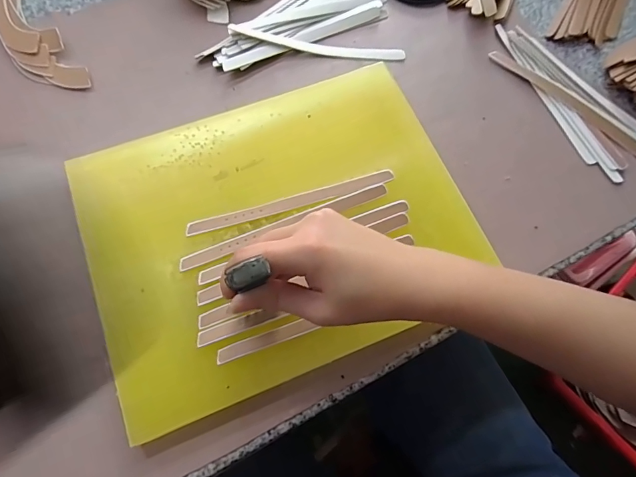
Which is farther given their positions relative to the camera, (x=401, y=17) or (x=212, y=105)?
(x=401, y=17)

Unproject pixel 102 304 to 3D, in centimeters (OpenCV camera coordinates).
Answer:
(-18.3, 5.6, 35.4)

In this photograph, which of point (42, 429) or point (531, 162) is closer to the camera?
point (42, 429)

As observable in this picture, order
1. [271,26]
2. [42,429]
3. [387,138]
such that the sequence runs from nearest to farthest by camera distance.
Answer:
1. [42,429]
2. [387,138]
3. [271,26]

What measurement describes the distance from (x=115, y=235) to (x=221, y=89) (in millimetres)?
195

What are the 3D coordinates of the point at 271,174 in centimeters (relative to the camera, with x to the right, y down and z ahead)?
(-4.6, -6.3, 40.8)

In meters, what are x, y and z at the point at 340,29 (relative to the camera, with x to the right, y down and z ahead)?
(0.027, -0.250, 0.498)

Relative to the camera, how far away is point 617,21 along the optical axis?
1.678 feet

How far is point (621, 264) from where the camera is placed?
1063mm

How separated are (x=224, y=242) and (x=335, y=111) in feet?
0.58

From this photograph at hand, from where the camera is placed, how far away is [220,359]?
0.34m

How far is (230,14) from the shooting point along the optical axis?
49.9cm

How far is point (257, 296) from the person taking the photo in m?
0.27

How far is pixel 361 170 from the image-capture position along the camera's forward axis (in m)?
0.41

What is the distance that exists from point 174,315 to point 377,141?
0.832 ft

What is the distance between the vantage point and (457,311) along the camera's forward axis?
0.870 feet

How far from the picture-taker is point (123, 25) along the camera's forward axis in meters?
0.47

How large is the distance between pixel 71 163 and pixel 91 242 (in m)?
0.09

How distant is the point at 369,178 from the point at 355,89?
104 mm

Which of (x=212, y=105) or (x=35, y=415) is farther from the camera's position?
(x=212, y=105)

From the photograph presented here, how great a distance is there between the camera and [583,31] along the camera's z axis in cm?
49.3

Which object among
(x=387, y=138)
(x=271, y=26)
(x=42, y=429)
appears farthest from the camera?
(x=271, y=26)

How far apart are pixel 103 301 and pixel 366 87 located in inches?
12.83
